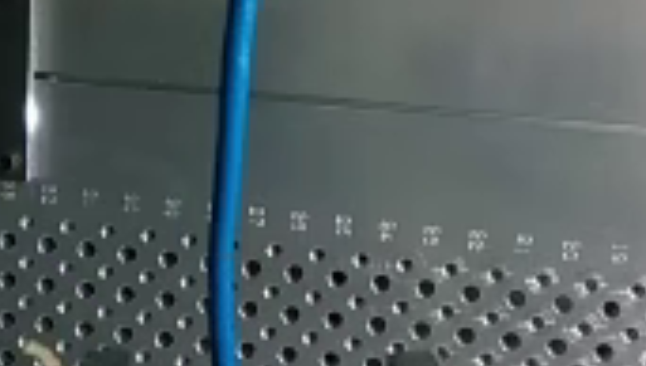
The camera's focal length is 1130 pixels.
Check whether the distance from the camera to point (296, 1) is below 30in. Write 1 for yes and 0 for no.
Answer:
1
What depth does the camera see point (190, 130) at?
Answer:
20.2in
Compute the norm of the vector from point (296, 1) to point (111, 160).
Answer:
4.4in
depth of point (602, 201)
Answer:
19.6in
